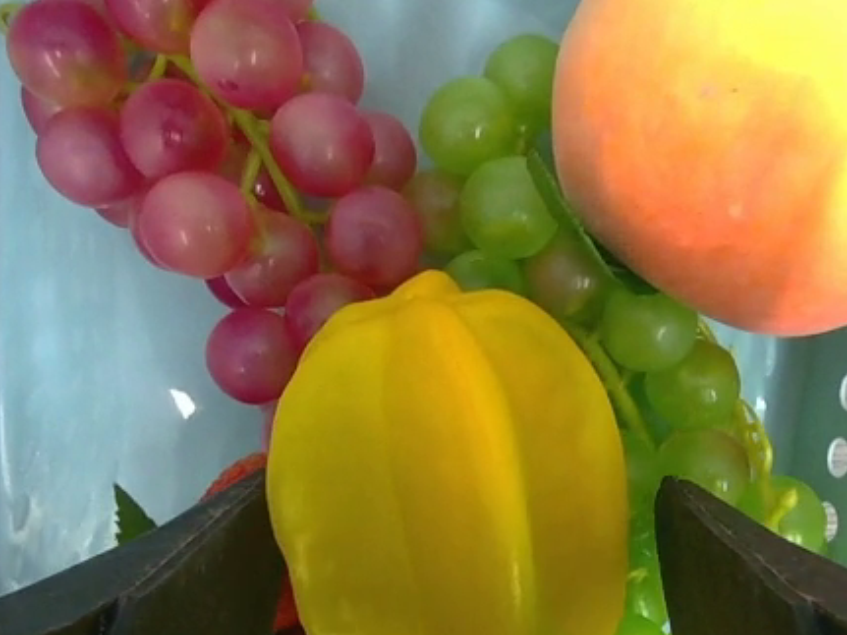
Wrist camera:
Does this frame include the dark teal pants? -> no
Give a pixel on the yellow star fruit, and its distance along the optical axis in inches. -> (433, 419), 3.7 in
